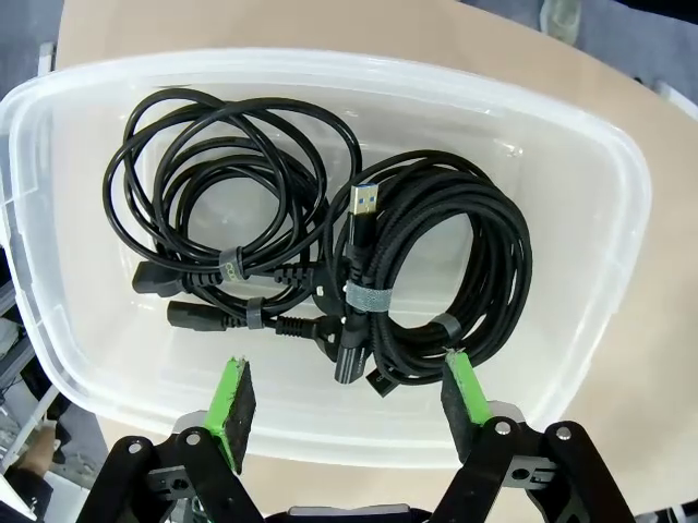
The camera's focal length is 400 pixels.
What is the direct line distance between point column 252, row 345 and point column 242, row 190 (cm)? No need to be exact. 13 cm.
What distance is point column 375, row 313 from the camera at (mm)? 201 mm.
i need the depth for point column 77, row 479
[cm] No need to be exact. 219 cm.
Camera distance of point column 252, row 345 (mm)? 318 mm.
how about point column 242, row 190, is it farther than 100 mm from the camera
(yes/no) Yes.
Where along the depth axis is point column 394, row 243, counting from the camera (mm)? 181 mm.
